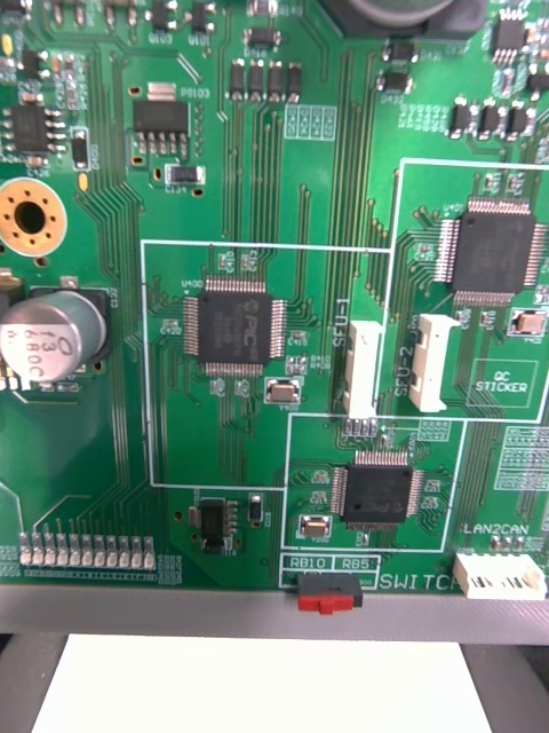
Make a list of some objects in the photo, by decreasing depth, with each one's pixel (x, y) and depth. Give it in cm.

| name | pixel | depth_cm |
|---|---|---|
| gray plastic frame | [23, 609] | 7.5 |
| green circuit board | [275, 276] | 5.9 |

